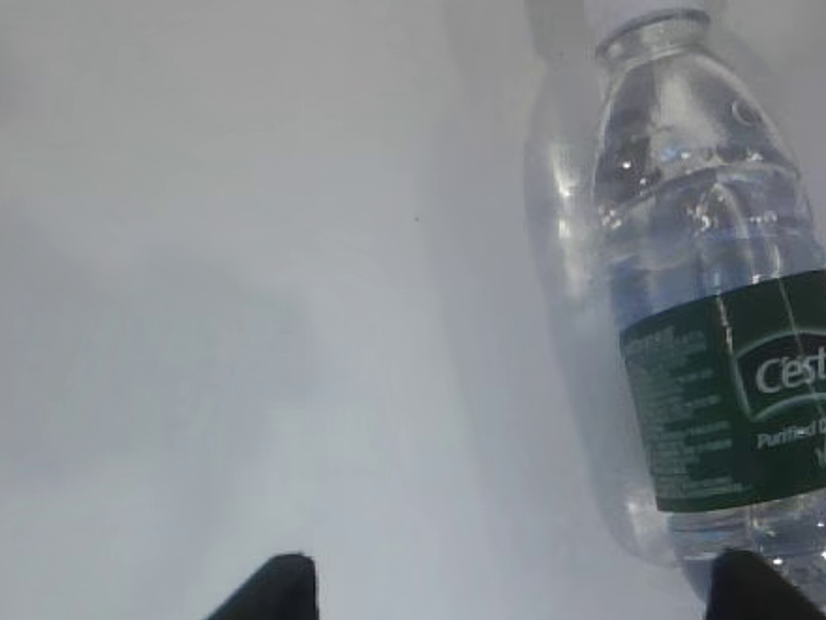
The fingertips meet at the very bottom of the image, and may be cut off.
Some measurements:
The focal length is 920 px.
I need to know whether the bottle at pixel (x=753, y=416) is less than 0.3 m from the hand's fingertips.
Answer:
Yes
